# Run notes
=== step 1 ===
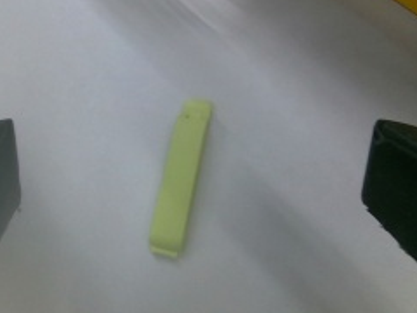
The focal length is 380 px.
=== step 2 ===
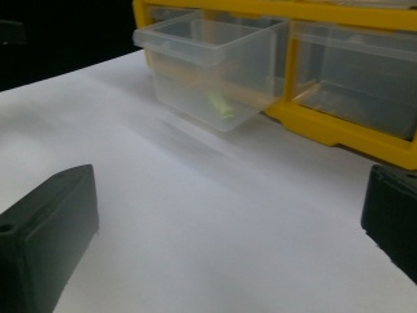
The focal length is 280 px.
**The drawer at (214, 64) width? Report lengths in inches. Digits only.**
5.5

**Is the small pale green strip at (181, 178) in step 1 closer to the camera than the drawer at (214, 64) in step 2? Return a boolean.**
true

